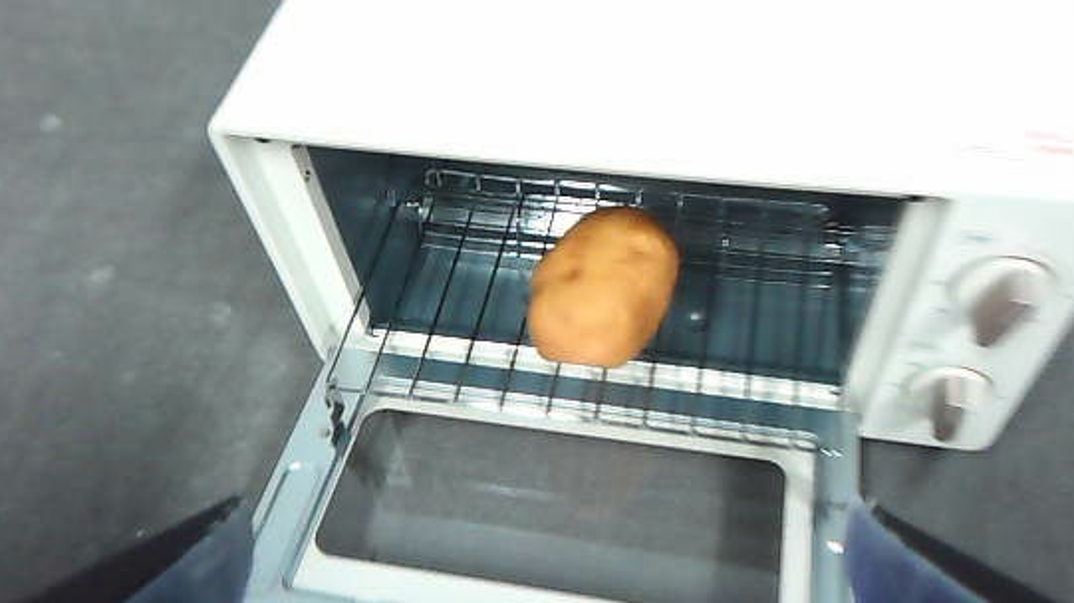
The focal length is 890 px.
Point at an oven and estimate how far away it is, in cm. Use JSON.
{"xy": [489, 508], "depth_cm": 48.0}
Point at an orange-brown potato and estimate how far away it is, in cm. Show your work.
Pixel: (602, 284)
Opposite edges: (595, 363), (611, 209)
Span in pixels = √((611 - 595)² + (363 - 209)²) = 155 px
Real span ≈ 7.4 cm
Distance = focal length · real span / span in pixels = 890 · 7.4 / 155 = 42.5 cm
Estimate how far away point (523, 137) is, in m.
0.347
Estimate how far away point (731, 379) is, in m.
0.462
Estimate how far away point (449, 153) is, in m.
0.351
